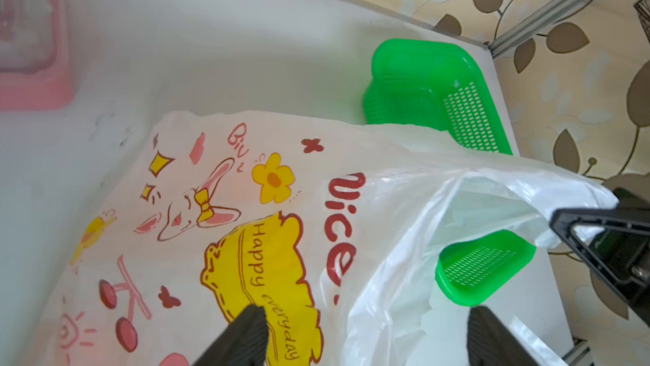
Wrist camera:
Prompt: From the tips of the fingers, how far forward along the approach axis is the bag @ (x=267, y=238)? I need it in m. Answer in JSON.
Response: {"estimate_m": 0.087}

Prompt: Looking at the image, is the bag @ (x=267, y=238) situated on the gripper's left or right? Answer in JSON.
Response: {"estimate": "left"}

